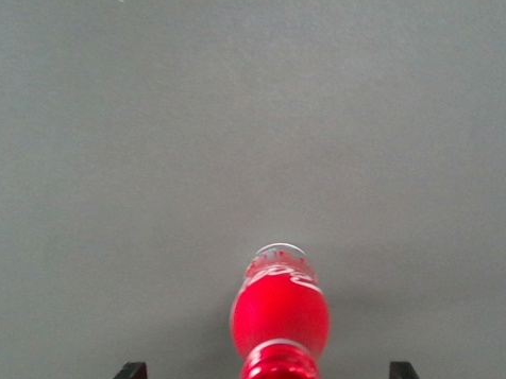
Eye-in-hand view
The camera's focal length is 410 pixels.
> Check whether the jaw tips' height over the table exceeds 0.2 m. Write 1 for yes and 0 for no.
0.
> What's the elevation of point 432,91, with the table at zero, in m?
0.000
